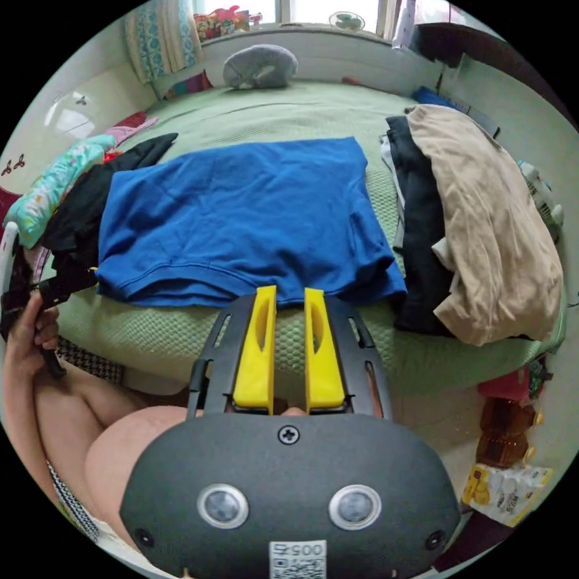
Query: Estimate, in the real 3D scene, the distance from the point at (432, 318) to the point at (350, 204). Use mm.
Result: ~173 millimetres
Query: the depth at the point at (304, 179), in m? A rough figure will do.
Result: ~0.26 metres
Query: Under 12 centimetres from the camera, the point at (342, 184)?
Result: no
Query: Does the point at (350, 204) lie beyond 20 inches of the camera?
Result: no
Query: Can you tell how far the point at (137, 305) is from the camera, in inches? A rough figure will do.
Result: ~9 inches
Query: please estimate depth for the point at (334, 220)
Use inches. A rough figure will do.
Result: ~9 inches
